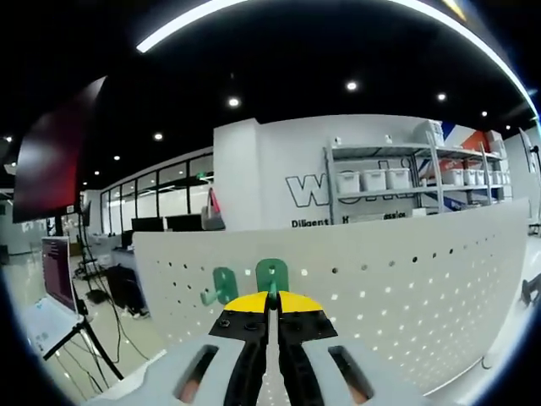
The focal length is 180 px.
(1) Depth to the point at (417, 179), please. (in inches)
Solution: Approx. 82.6 inches.
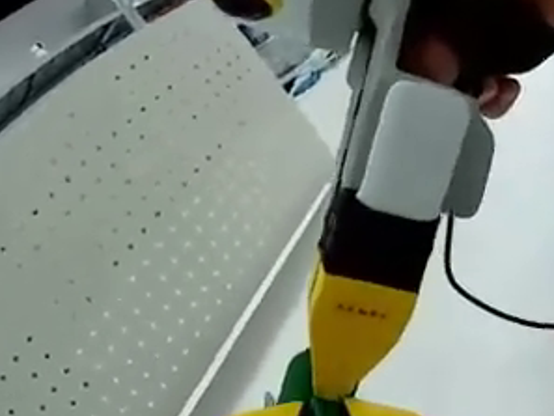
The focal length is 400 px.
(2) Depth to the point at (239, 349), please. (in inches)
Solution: Approx. 18.2 inches.
